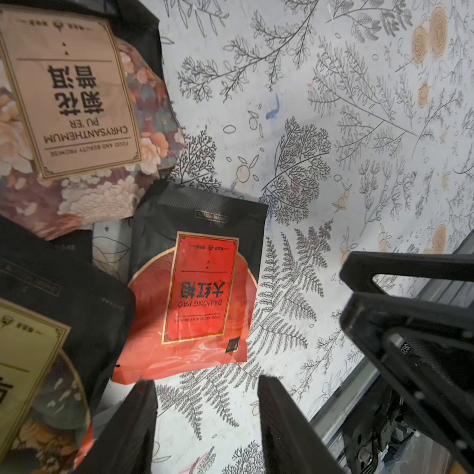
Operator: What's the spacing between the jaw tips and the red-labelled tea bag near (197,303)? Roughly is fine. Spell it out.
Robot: Four centimetres.
